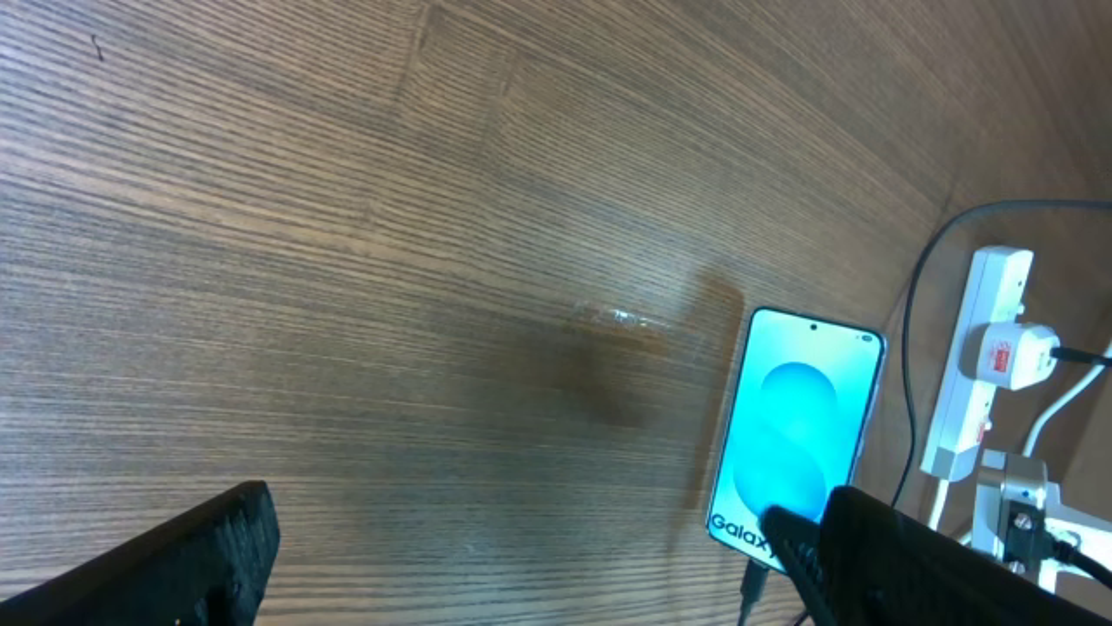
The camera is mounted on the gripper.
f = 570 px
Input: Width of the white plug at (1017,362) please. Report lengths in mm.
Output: 59 millimetres
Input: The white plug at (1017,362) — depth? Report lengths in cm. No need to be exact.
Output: 43 centimetres
